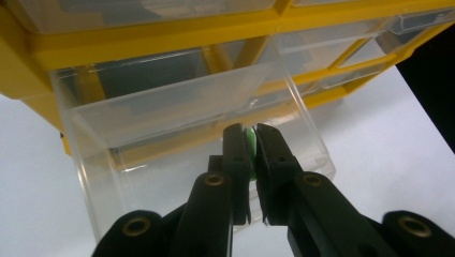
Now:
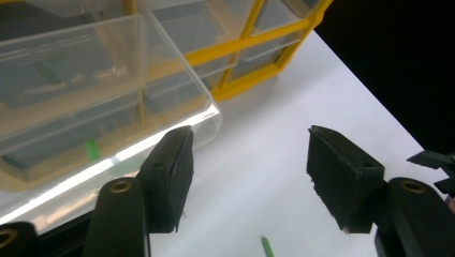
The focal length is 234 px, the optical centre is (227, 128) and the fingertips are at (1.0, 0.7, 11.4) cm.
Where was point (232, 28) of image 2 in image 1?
[321, 58]
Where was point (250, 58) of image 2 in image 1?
[329, 86]
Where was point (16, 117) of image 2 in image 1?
[136, 120]
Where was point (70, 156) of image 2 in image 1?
[152, 148]
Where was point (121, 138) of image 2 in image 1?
[194, 139]
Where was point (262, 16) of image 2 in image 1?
[356, 52]
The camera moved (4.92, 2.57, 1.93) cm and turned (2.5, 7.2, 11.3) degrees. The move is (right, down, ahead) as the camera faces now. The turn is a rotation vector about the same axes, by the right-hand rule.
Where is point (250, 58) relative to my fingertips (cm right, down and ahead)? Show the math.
Same point in image 1: (329, 86)
Lens distortion: small
Without the rotation = (329, 86) rotated by (-2.5, -7.2, -11.3) degrees = (287, 83)
Shift in x = 287 − 250 = 37 px
Pixels from centre = 287 − 227 = 60 px
Depth = (focal length × move right − pixels from centre × move ahead) / shift = (234 × 4.92 − 60 × 1.93) / 37 = (1151.28 − 115.8) / 37 = 1035.48 / 37 = 28.0 cm
Right of the camera = (x − centre x) × depth / focal length = (250 − 227) × 28.0 / 234 = 2.8 cm
Down from the camera = (y − centre y) × depth / focal length = (58 − 128) × 28.0 / 234 = -8.4 cm
From the fingertips = (right, down, depth) − fingertips = (2.8, -8.4, 28.0) − (1.0, 0.7, 11.4) = (1.8, -9.1, 16.6) cm
Between the fingers? no
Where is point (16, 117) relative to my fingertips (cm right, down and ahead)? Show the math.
Same point in image 1: (136, 120)
Lens distortion: small
Without the rotation = (136, 120) rotated by (-2.5, -7.2, -11.3) degrees = (102, 152)
Shift in x = 102 − 16 = 86 px
Pixels from centre = 102 − 227 = -125 px
Depth = (focal length × move right − pixels from centre × move ahead) / shift = (234 × 4.92 − (-125) × 1.93) / 86 = (1151.28 − (-241.25)) / 86 = 1392.53 / 86 = 16.2 cm
Right of the camera ≈ -14.8 cm
Down from the camera ≈ -0.8 cm
From the fingertips = (right, down, depth) − fingertips = (-14.8, -0.8, 16.2) − (1.0, 0.7, 11.4) = (-15.8, -1.5, 4.8) cm
Between the fingers? no
